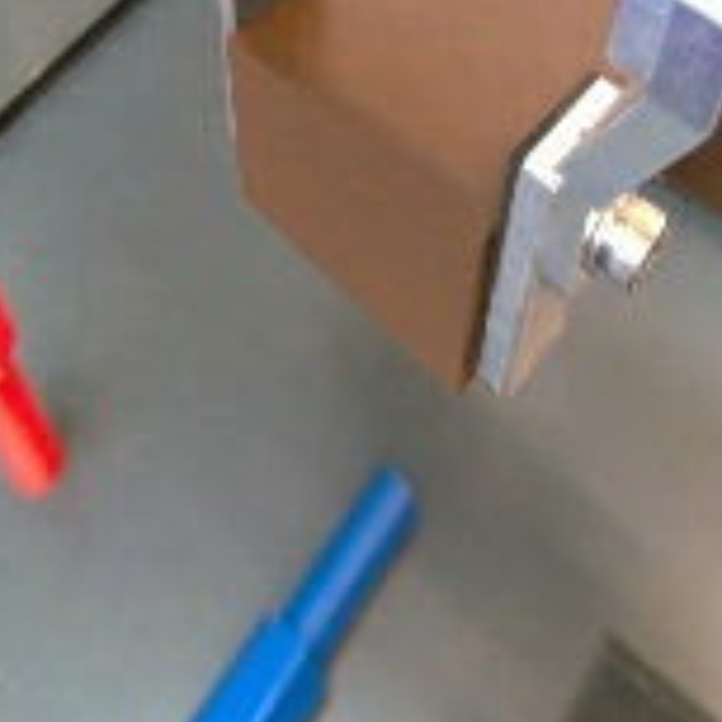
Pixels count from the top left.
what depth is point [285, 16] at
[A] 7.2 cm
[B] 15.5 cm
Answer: [B] 15.5 cm
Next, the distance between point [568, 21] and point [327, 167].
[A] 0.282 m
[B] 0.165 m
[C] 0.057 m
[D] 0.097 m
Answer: [C] 0.057 m
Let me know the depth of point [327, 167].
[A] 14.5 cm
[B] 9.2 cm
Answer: [A] 14.5 cm
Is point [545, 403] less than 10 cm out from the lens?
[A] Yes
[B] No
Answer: [B] No
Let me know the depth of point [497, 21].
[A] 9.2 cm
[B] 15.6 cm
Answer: [B] 15.6 cm
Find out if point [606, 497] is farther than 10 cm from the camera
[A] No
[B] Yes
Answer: [B] Yes
